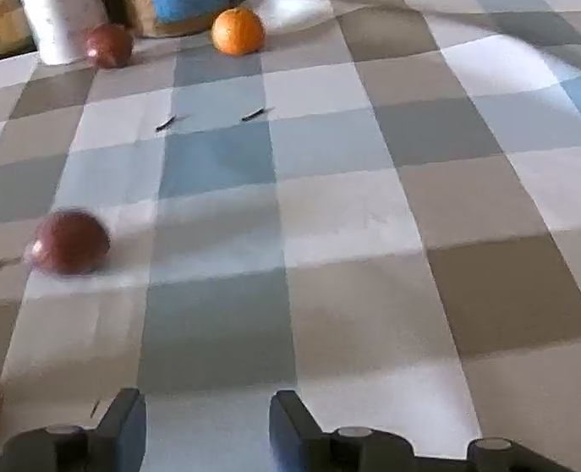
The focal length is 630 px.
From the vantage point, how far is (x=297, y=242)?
0.992 ft

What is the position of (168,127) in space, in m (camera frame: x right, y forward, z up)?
(-0.077, 0.397, 0.070)

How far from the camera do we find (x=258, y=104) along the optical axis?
0.407 metres

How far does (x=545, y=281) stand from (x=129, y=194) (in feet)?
0.733

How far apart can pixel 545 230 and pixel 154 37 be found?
1.176 feet

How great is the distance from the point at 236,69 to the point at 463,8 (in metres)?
0.199

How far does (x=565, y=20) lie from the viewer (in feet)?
1.537

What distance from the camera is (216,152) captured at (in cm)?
36.9

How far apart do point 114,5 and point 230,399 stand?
39.8cm

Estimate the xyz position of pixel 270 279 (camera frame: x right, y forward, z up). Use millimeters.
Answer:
(-9, 286, -20)

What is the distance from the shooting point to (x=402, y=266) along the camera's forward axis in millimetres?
284

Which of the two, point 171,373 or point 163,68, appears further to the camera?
point 163,68

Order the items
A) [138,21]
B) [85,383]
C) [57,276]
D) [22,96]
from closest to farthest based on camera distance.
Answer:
[85,383] → [57,276] → [22,96] → [138,21]

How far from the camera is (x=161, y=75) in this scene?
0.456 m

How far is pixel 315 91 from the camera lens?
0.410m

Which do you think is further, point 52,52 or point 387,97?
point 52,52

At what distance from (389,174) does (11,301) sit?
0.206m

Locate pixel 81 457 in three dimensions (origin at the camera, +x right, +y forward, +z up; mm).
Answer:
(-32, 91, -35)

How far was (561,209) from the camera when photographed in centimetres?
30.1

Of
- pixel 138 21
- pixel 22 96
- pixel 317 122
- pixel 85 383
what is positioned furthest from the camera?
pixel 138 21

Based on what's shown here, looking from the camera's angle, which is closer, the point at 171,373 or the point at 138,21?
the point at 171,373

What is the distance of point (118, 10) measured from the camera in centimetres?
51.4

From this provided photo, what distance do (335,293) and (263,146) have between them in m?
0.124
